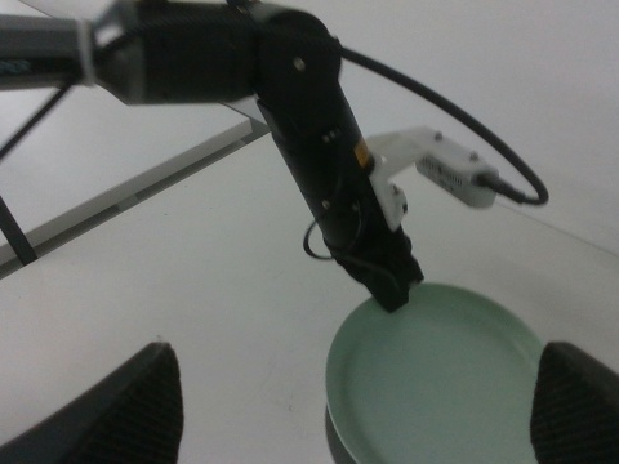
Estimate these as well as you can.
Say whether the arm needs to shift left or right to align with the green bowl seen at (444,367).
Right
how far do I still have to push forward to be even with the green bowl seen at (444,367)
312 mm
